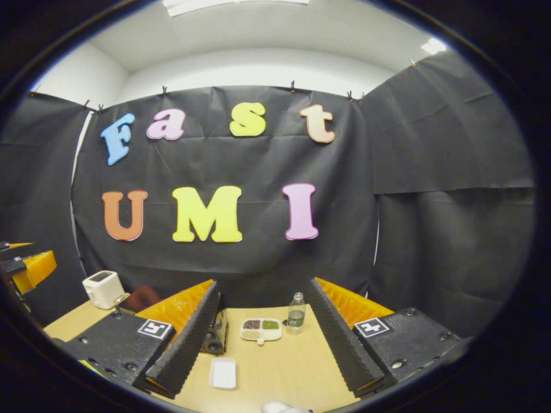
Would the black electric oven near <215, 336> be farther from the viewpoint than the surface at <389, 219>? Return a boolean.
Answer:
false
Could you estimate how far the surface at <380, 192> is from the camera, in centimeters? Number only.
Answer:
84
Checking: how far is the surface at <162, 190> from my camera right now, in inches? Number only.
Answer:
32
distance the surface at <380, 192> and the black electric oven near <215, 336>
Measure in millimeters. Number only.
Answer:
976
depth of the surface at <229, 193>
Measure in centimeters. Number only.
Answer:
86
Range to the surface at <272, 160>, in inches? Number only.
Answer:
35
